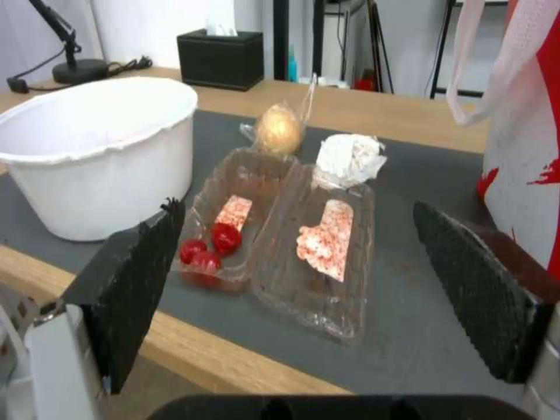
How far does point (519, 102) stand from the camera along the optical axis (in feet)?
0.751

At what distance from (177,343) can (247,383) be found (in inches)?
2.74

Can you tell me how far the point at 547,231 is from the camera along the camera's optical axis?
21.1 centimetres

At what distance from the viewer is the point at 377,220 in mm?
361

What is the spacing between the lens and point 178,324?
26.2 centimetres

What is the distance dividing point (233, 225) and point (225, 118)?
322 millimetres

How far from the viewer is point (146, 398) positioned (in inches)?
38.77

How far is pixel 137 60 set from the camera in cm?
98.2

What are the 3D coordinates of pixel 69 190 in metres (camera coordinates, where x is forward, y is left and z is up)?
(0.297, 0.221, 0.013)

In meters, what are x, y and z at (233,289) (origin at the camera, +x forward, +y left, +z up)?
(0.287, 0.047, -0.062)

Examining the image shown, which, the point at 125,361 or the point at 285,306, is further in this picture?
the point at 285,306

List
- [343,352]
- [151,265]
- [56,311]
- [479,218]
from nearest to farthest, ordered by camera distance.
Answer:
[56,311] → [151,265] → [343,352] → [479,218]

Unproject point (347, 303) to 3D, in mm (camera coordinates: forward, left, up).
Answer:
(274, -65, -69)

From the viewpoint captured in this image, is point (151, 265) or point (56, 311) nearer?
point (56, 311)

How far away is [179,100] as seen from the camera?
428 millimetres

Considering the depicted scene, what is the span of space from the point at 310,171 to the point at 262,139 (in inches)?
3.75

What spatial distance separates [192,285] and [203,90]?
0.567 m

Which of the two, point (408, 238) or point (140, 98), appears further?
point (140, 98)

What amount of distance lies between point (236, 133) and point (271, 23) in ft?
1.988

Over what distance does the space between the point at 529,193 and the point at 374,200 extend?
0.177 m

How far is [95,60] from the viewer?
35.26 inches

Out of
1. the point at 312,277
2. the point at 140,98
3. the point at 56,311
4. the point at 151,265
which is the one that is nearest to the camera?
the point at 56,311

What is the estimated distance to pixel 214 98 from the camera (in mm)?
714
